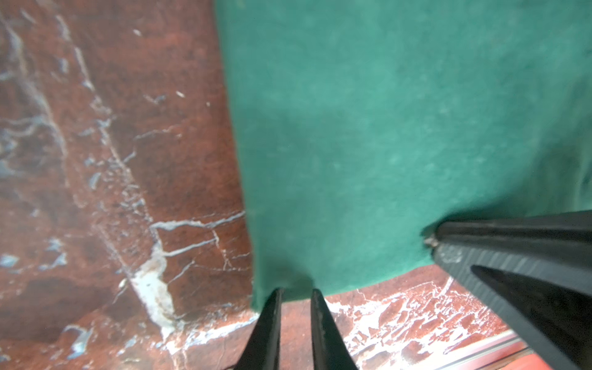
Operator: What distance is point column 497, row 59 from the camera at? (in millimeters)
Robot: approximately 73 mm
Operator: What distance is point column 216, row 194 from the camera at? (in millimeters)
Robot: approximately 75 mm
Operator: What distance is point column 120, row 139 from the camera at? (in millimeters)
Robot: approximately 62 mm
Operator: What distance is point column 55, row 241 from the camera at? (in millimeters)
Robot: approximately 66 mm
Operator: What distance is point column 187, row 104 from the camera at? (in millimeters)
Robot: approximately 63 mm
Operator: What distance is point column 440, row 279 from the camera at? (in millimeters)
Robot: approximately 136 mm
